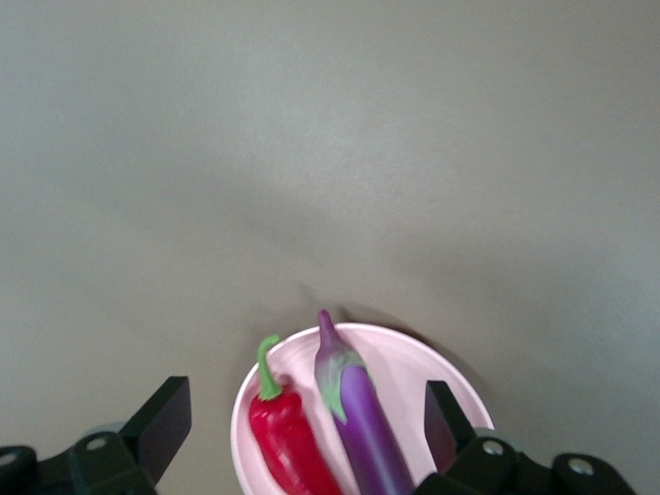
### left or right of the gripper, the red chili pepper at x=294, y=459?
left

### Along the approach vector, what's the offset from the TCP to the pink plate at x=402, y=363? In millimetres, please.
approximately 134 millimetres

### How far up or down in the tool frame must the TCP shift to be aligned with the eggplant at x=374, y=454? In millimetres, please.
down by 83 millimetres

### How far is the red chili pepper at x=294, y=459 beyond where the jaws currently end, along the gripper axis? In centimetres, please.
approximately 12.3 centimetres

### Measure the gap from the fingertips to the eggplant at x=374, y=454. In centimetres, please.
approximately 13.3 centimetres

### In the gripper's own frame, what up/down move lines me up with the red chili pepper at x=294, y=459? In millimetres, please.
down by 104 millimetres

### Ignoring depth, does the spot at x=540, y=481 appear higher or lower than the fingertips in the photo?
lower

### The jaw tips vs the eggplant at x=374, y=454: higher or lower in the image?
higher

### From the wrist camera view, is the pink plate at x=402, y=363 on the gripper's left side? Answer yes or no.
no

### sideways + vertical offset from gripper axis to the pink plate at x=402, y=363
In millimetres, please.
right by 62 millimetres, down by 34 millimetres

